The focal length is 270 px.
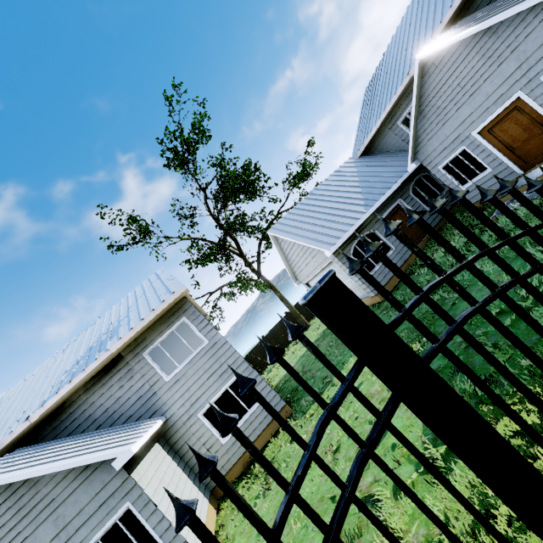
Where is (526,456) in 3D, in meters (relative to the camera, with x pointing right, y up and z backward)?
(3.15, -2.28, -3.36)

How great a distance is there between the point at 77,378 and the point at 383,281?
1251 cm

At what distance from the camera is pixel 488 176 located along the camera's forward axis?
10320 millimetres

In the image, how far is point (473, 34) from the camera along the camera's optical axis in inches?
316

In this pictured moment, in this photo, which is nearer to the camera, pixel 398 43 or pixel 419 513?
pixel 419 513

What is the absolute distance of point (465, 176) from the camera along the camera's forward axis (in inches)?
432

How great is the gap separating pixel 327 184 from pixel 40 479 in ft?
55.3

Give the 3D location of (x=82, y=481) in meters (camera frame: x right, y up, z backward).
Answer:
(-4.50, -5.01, -6.48)

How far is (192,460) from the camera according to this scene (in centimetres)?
941

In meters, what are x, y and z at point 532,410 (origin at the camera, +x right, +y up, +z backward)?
(3.56, -1.89, -3.70)

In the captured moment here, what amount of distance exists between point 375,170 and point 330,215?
13.6ft

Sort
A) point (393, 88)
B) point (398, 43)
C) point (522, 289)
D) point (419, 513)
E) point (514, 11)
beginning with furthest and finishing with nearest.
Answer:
point (398, 43) → point (393, 88) → point (514, 11) → point (522, 289) → point (419, 513)

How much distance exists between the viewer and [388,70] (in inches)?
604

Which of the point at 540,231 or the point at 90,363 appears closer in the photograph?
the point at 540,231

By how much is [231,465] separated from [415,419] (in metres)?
7.25

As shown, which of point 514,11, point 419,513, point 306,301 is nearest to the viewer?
point 306,301

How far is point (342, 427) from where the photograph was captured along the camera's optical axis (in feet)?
4.86

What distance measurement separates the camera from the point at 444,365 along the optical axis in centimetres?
566

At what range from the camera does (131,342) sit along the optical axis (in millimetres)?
10094

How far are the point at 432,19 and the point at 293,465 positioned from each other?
1689cm

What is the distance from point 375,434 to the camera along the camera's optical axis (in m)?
1.48

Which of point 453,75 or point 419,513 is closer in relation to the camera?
point 419,513

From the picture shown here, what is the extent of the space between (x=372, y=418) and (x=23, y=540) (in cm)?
826
